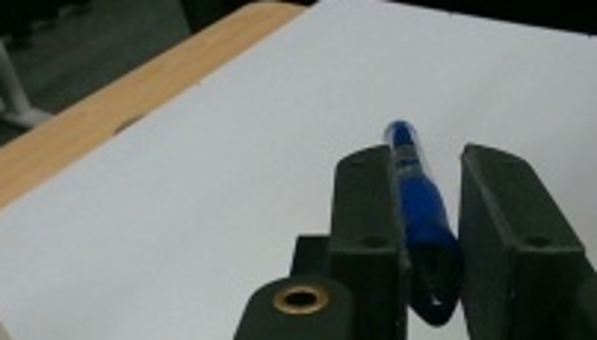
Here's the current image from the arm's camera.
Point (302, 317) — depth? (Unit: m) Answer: 0.072 metres
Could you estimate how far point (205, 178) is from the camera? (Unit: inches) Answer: 16.6 inches
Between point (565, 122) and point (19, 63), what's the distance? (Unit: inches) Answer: 84.1 inches
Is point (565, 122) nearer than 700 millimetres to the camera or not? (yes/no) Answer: yes
